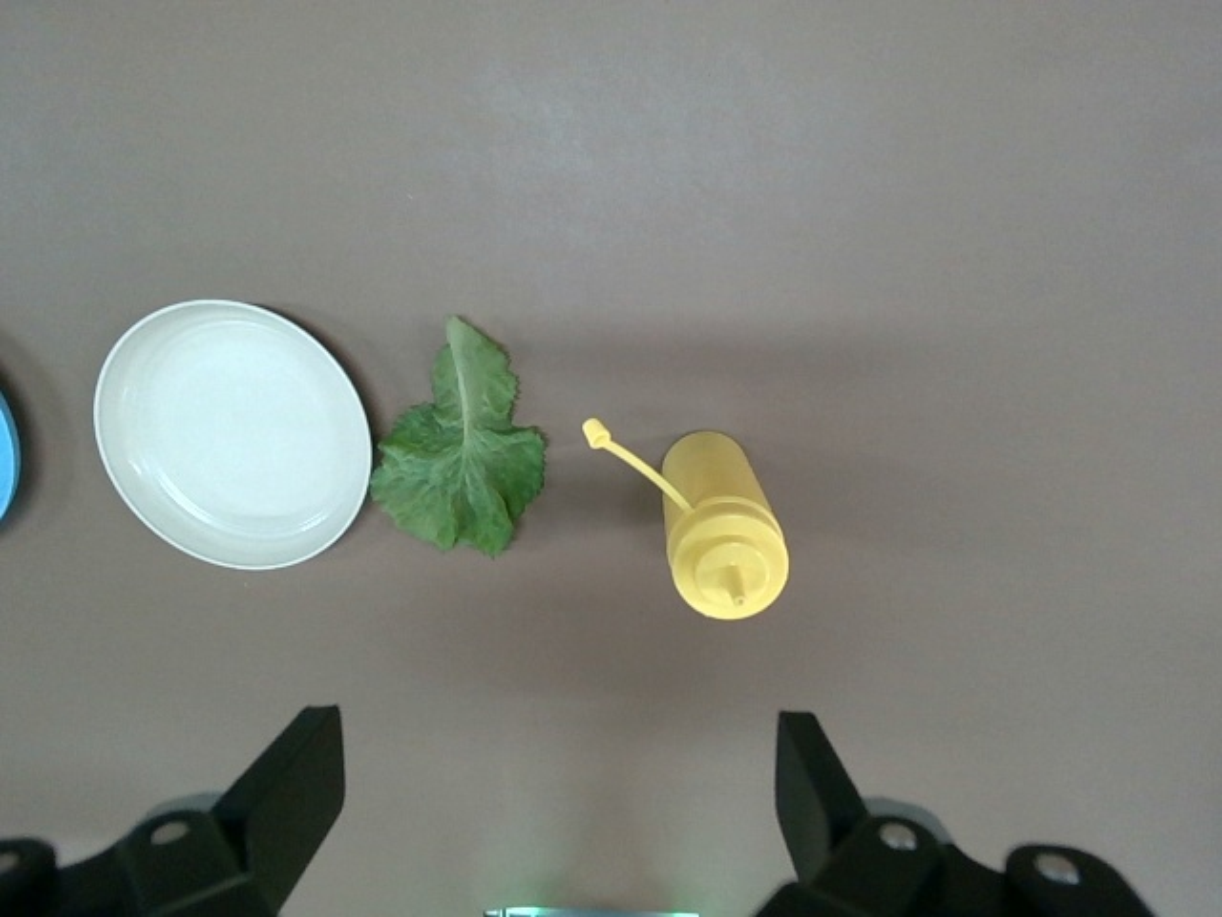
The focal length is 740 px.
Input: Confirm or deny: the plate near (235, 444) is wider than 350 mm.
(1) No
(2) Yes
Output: 1
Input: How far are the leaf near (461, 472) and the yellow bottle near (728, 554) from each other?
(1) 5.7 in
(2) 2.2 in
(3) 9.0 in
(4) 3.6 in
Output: 3
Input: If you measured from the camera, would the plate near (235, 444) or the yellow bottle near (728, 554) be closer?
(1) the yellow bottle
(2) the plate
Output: 1
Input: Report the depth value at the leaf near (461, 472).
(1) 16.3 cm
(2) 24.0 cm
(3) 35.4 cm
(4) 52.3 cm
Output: 4
